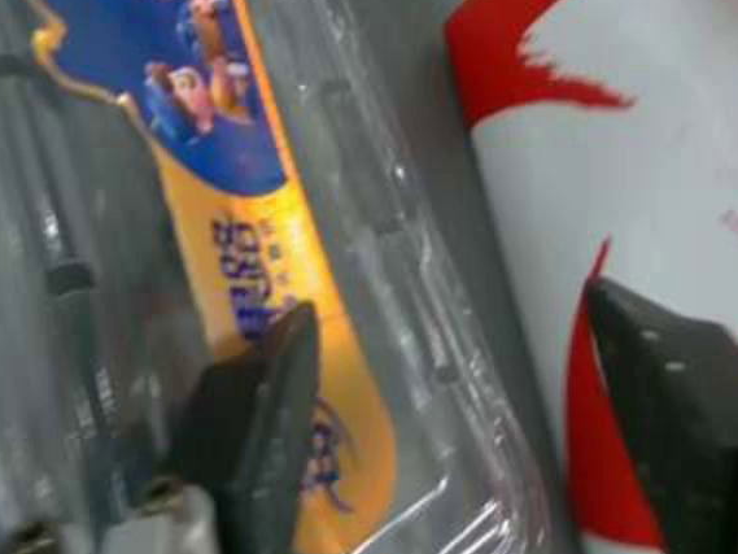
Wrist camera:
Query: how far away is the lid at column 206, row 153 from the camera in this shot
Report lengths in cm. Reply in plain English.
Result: Approximately 14.8 centimetres.
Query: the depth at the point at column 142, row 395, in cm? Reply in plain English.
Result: It's about 13.1 centimetres away.
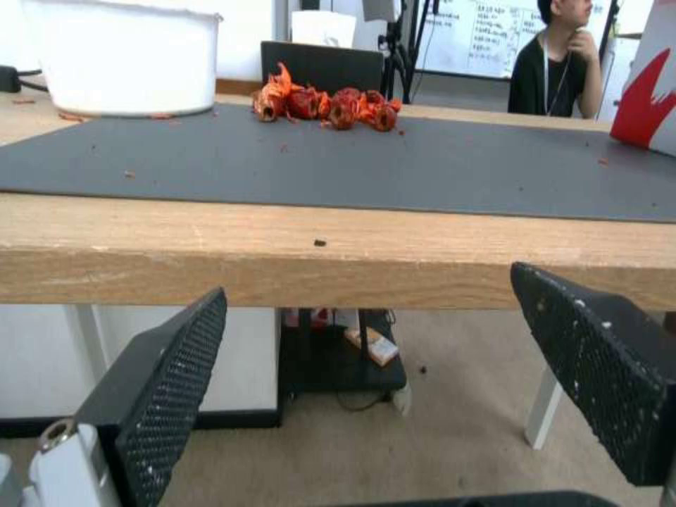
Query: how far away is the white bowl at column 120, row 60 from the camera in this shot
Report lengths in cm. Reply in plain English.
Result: Approximately 36.1 centimetres.
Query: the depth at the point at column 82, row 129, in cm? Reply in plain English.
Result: It's about 32.1 centimetres away.
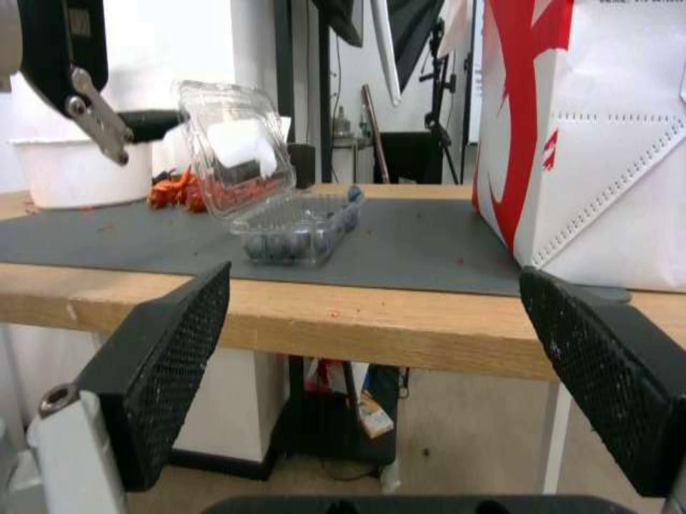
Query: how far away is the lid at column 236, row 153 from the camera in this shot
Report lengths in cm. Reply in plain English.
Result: Approximately 32.2 centimetres.
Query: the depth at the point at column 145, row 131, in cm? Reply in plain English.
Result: It's about 26.9 centimetres away.
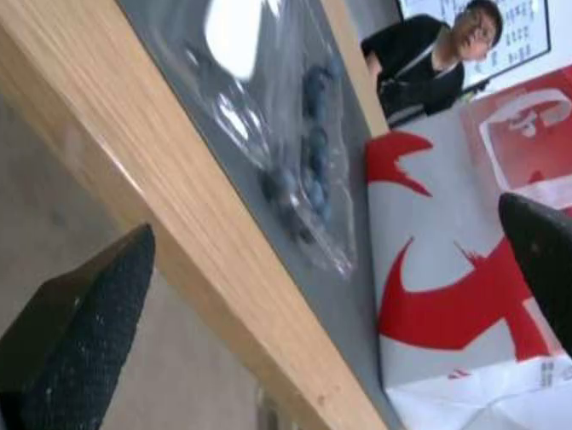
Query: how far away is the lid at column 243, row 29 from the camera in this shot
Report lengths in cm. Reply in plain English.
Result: Approximately 24.8 centimetres.
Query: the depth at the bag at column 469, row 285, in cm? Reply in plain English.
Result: It's about 43.2 centimetres away.
